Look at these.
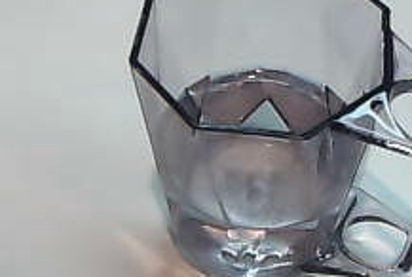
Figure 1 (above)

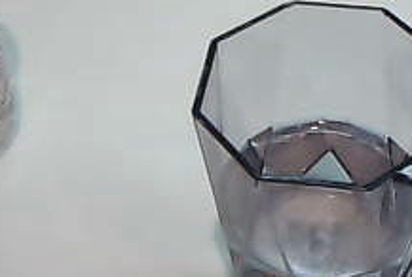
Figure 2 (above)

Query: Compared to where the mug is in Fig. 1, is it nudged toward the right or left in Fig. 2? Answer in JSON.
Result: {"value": "right"}
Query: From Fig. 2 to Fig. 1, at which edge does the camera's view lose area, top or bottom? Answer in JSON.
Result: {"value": "top"}
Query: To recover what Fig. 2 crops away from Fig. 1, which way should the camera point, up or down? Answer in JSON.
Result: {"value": "down"}
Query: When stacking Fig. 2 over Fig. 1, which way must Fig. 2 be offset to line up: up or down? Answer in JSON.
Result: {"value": "up"}
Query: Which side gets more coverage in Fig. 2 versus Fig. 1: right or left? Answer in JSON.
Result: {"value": "left"}
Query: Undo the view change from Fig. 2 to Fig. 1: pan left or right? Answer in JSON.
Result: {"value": "left"}
